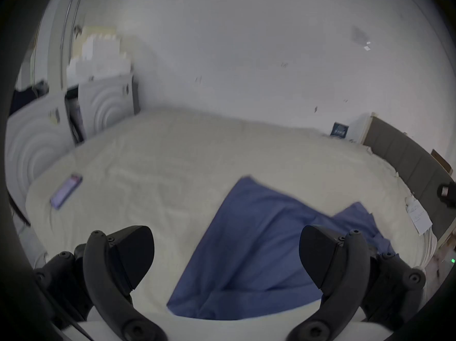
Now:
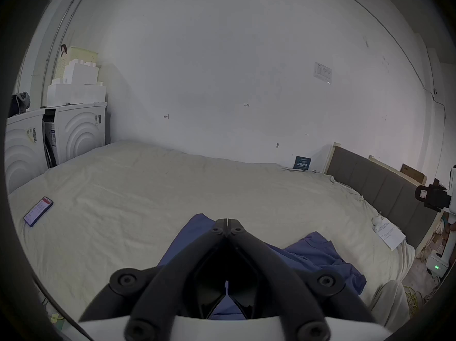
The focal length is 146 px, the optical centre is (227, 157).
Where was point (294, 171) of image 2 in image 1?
[332, 138]
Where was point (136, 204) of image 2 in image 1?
[176, 169]
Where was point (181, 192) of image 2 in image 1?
[223, 155]
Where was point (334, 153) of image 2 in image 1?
[371, 124]
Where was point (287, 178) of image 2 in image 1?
[327, 145]
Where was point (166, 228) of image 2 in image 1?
[211, 192]
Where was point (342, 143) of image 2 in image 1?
[379, 114]
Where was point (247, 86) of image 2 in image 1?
[283, 46]
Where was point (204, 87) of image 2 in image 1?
[236, 47]
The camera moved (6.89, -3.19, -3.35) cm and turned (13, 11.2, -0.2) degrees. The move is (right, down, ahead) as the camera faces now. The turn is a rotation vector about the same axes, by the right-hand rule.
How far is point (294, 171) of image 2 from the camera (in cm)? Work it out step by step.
Match in image 1: (332, 138)
Lens distortion: too large to triangulate
Depth ≈ 117.5 cm
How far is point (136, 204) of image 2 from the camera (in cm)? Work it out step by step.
Match in image 1: (176, 169)
Lens distortion: too large to triangulate
Depth ≈ 45.5 cm
